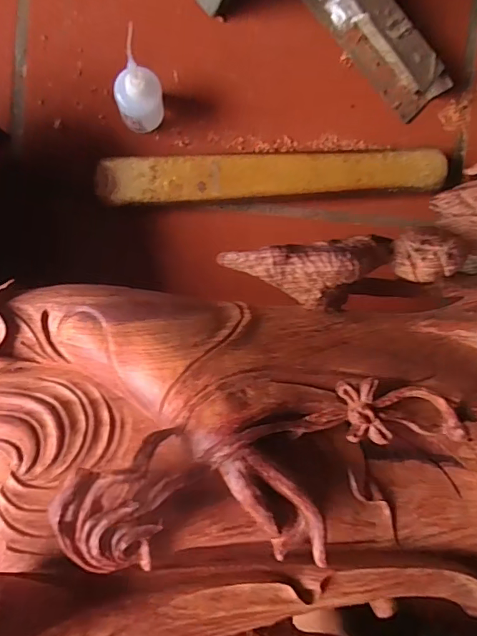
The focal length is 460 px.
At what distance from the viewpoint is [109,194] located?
1.254 feet

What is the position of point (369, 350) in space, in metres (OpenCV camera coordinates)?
(0.058, 0.014, 0.205)

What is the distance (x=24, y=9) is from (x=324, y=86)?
264 millimetres

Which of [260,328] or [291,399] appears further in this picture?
[260,328]

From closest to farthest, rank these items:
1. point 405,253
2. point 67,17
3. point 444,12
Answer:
point 405,253 → point 67,17 → point 444,12

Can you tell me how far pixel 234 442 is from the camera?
0.156 meters

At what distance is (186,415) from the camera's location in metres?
0.160

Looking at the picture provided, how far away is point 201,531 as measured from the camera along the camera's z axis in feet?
0.501

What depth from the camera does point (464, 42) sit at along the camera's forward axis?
0.433 m

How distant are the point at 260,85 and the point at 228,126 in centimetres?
4.6

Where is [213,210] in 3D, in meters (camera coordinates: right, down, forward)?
(-0.022, -0.095, 0.407)

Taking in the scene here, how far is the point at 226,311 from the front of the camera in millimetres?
196

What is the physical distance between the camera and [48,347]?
0.599ft

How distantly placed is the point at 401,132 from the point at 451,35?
4.19 inches

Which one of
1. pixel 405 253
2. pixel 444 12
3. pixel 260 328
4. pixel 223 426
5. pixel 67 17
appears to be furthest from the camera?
pixel 444 12

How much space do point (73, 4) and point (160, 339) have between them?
14.22 inches

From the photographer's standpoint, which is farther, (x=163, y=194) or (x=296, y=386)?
(x=163, y=194)

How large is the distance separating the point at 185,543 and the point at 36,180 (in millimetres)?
340

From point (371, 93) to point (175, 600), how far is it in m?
0.425

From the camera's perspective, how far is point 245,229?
42.5cm

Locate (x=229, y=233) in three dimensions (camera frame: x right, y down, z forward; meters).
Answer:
(-0.008, -0.077, 0.422)

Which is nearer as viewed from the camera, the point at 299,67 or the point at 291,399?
the point at 291,399

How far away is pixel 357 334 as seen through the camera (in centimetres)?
21.1
